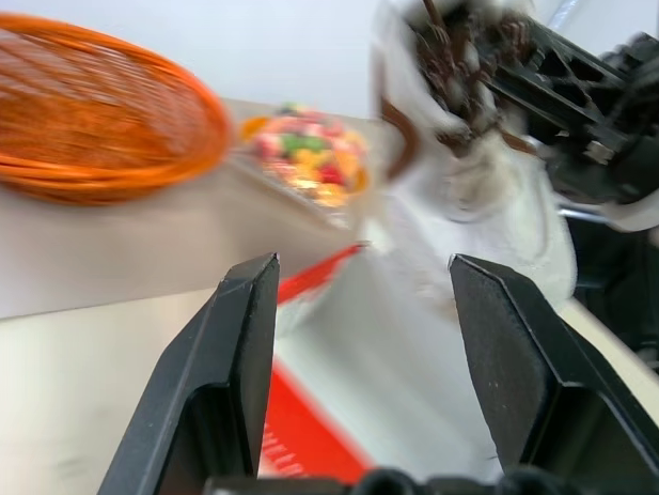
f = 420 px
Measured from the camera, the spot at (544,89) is 137mm away.
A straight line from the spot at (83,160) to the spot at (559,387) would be 403mm long.
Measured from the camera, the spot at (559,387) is 60mm away.
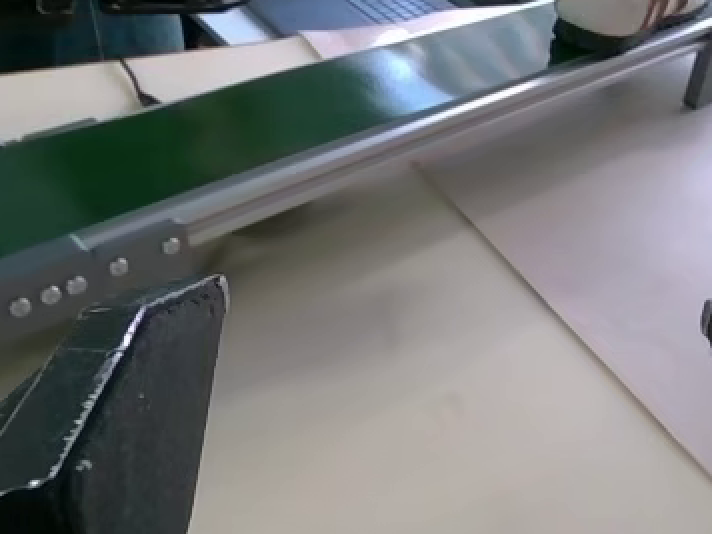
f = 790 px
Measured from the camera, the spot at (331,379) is 312mm away.
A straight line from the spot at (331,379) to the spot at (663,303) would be 152mm long.
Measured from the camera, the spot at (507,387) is 309mm away.
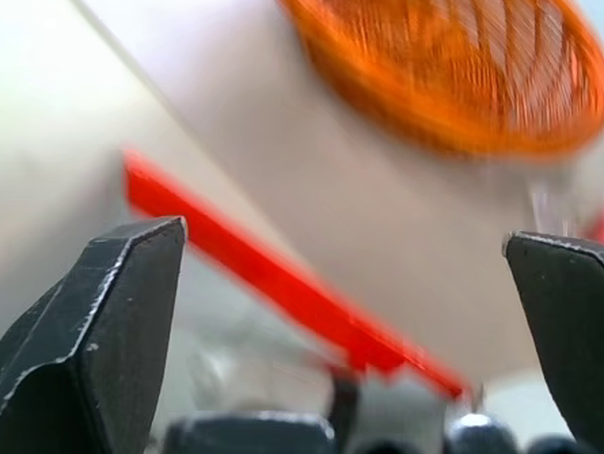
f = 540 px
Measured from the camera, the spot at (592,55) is 403mm away.
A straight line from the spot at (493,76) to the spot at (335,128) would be 178mm long.
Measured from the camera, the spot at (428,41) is 407mm away.
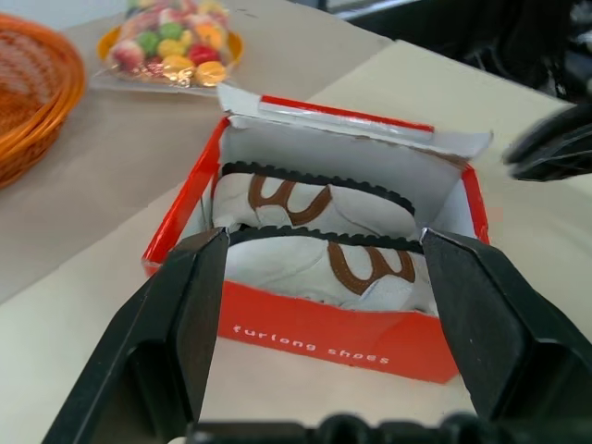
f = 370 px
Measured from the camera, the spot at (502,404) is 66mm away.
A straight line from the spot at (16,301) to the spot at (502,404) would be 265mm long.
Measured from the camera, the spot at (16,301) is 225mm away.
